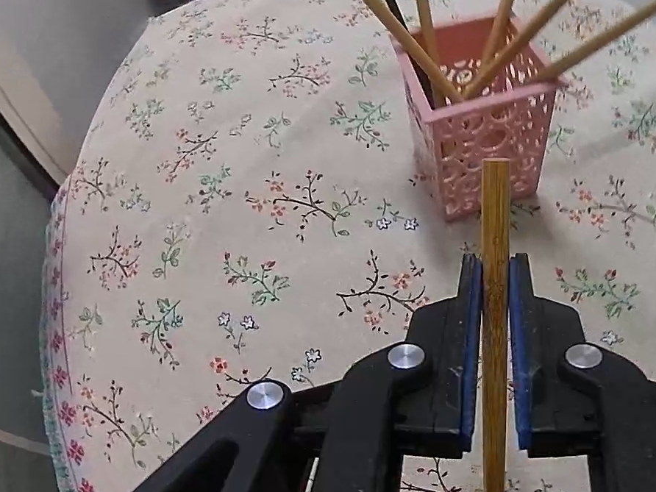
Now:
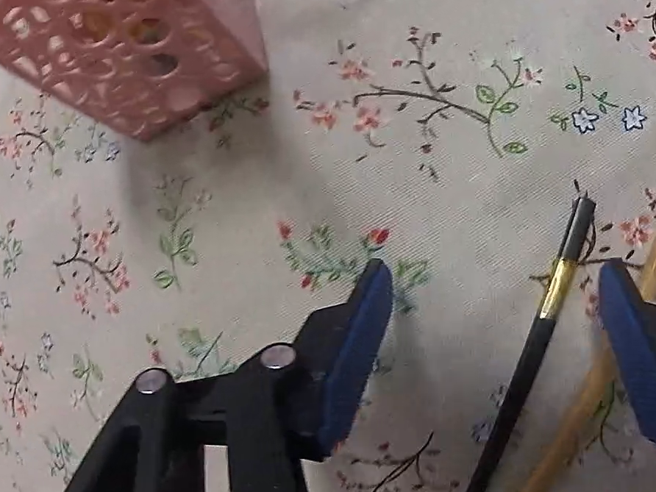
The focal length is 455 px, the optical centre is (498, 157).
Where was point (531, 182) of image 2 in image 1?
out of view
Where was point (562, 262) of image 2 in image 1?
out of view
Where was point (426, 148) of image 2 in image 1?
[627, 234]
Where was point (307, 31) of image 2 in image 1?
[554, 172]
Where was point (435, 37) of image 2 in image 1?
[621, 182]
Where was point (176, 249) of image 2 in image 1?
hidden
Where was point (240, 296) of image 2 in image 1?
hidden
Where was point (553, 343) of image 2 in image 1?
out of view
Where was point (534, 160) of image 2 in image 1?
out of view
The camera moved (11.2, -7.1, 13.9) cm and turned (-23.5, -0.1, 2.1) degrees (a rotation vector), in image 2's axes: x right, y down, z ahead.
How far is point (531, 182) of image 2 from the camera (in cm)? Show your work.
Match in image 1: out of view, so can't triangulate
Depth ≈ 15.1 cm
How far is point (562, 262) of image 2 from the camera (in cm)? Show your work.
Match in image 1: out of view, so can't triangulate
Depth ≈ 14.4 cm
